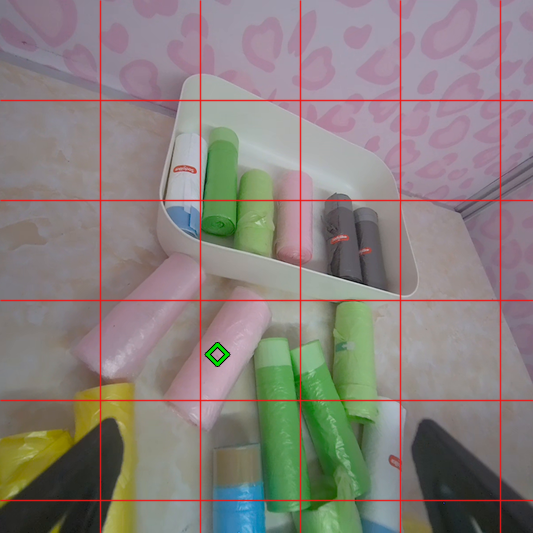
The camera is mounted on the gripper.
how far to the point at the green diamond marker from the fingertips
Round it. about 20 cm
